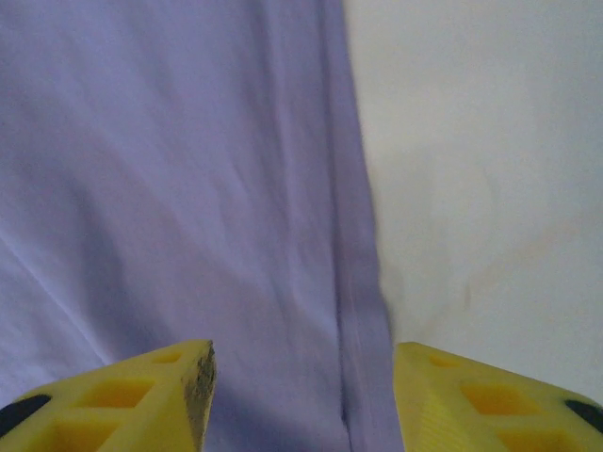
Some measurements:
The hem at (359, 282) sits 18 cm from the camera.
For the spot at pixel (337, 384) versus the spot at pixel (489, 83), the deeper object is the spot at pixel (337, 384).
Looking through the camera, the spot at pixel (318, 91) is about 18 cm away.
